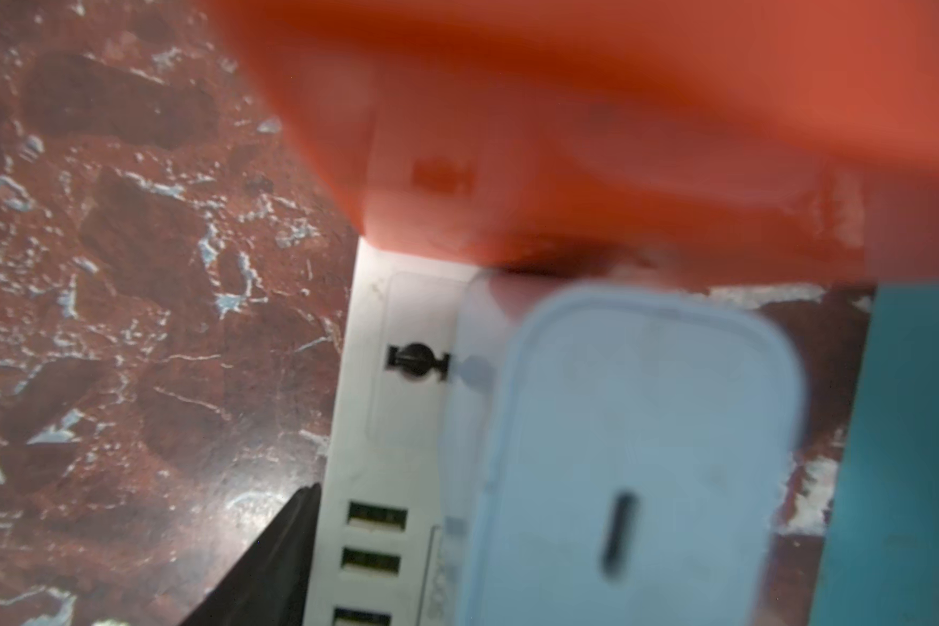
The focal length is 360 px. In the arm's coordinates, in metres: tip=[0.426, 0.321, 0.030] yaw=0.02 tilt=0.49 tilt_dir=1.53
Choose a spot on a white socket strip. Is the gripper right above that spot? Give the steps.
White socket strip: at (374, 582)
Spot straight below the gripper: (430, 507)
Offset right in the picture ≈ -0.013 m
Offset up in the picture ≈ -0.006 m
Picture right, in the arm's axes = (cos(yaw), sin(yaw)) = (cos(0.02), sin(0.02)) = (1.000, 0.020)
Picture up, in the arm's axes = (-sin(yaw), cos(yaw)) = (-0.020, 1.000)
Move = offset right × picture right + offset up × picture up = -0.013 × (1.000, 0.020) + (-0.006) × (-0.020, 1.000) = (-0.013, -0.006) m
New position = tip + move = (0.426, 0.321) + (-0.013, -0.006) = (0.413, 0.315) m
Distance to move = √((-0.013)² + (-0.006)²) = 0.014 m
Lined up (within 0.02 m)? 0.014 < 0.02, so yes
